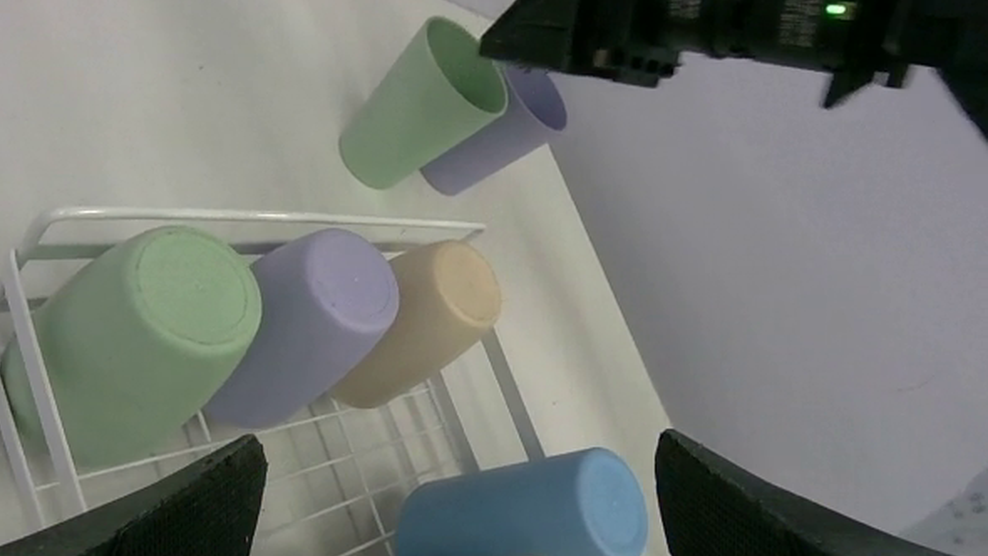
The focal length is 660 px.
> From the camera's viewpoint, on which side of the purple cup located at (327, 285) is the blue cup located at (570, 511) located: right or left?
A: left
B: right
B
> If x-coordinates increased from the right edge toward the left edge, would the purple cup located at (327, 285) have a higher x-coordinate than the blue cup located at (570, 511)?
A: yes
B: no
A
